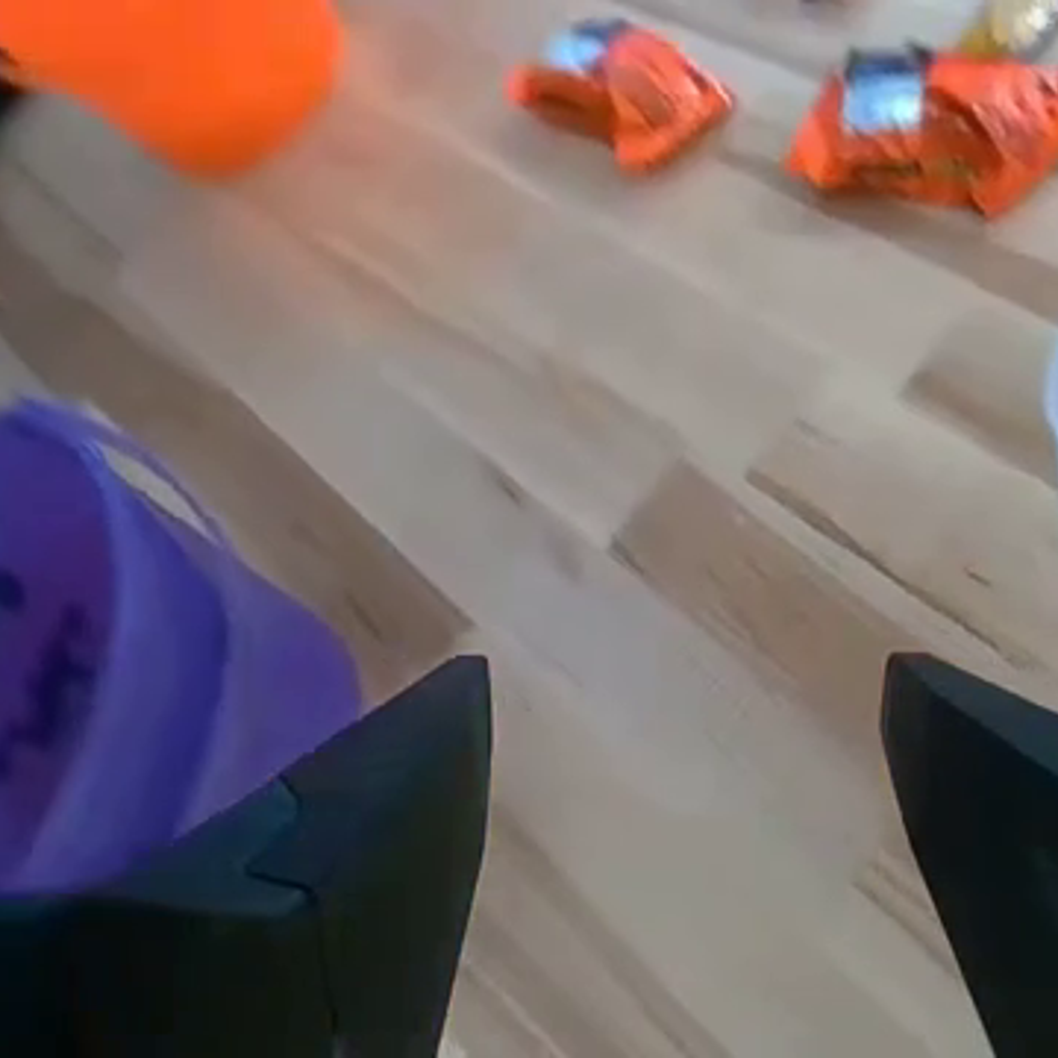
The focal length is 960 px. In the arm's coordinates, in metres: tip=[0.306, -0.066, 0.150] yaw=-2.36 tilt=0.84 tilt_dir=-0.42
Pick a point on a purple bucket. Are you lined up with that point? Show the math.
Purple bucket: at (19, 680)
Where the gripper would land if lowered straight down: (893, 836)
Gap right in the image ≈ -0.267 m
Gap up in the image ≈ 0.053 m
Image right, in the arm's axes = (cos(yaw), sin(yaw)) = (cos(-2.36), sin(-2.36)) = (-0.710, -0.704)
Image up, in the arm's axes = (-sin(yaw), cos(yaw)) = (0.704, -0.710)
Move = gap right × image right + gap up × image up = -0.267 × (-0.710, -0.704) + 0.053 × (0.704, -0.710) = (0.227, 0.150) m
New position = tip + move = (0.306, -0.066) + (0.227, 0.150) = (0.533, 0.084) m
Length of the move = √(0.227² + 0.150²) = 0.272 m
Lined up (within 0.02 m)? 0.272 ≥ 0.02, so no
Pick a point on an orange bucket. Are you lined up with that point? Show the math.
Orange bucket: at (201, 72)
Where the gripper would land if lowered straight down: (893, 836)
Gap right in the image ≈ -0.233 m
Gap up in the image ≈ 0.299 m
Image right, in the arm's axes = (cos(yaw), sin(yaw)) = (cos(-2.36), sin(-2.36)) = (-0.710, -0.704)
Image up, in the arm's axes = (-sin(yaw), cos(yaw)) = (0.704, -0.710)
Move = gap right × image right + gap up × image up = -0.233 × (-0.710, -0.704) + 0.299 × (0.704, -0.710) = (0.376, -0.048) m
New position = tip + move = (0.306, -0.066) + (0.376, -0.048) = (0.682, -0.114) m
Length of the move = √(0.376² + (-0.048)²) = 0.379 m
Lined up (within 0.02 m)? 0.379 ≥ 0.02, so no
